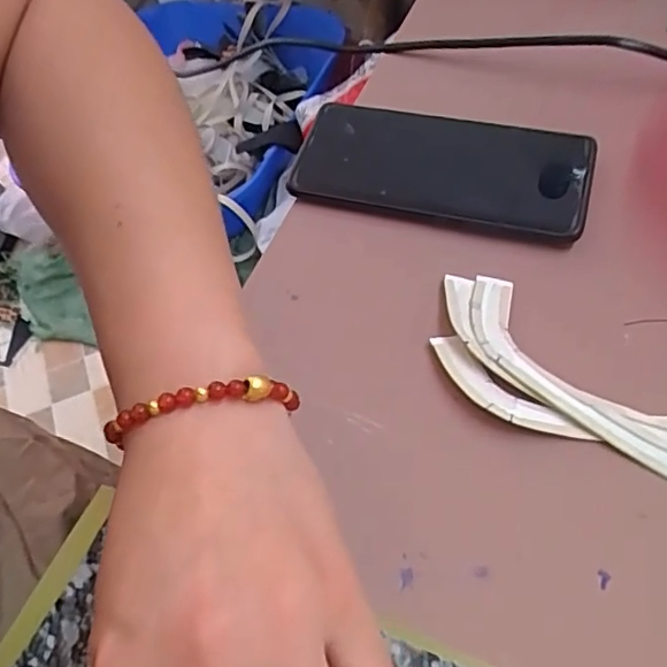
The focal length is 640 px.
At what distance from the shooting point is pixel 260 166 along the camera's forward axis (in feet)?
3.688

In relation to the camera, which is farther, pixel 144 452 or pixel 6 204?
pixel 6 204

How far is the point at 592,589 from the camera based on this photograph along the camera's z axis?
25.5cm

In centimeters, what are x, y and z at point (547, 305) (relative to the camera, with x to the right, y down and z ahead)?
(10.9, -1.4, 32.9)

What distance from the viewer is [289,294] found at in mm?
339

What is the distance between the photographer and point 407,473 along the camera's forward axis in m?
0.284

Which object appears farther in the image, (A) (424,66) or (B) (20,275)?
(B) (20,275)

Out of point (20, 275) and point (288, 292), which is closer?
point (288, 292)

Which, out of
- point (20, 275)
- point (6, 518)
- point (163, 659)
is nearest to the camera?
point (163, 659)

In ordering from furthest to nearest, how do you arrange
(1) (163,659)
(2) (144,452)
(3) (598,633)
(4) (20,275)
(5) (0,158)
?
(5) (0,158)
(4) (20,275)
(3) (598,633)
(2) (144,452)
(1) (163,659)

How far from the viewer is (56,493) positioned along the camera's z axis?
349 mm

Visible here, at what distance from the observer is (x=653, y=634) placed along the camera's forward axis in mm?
251

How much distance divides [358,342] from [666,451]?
0.147m

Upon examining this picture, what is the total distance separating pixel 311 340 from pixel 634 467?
6.29 inches

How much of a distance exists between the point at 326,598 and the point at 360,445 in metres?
0.115

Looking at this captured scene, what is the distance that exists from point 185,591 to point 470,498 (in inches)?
5.74

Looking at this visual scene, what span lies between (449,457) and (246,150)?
917 millimetres

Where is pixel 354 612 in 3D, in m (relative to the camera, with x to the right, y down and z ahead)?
(0.006, 0.080, 0.184)

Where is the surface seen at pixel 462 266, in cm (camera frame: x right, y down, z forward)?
(6.8, -3.5, 33.8)

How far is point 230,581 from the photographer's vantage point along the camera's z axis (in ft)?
0.560

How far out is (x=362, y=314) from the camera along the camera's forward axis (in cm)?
33.3

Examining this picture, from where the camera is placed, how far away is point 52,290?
115.7 cm

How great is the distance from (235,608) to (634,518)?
18.2 cm
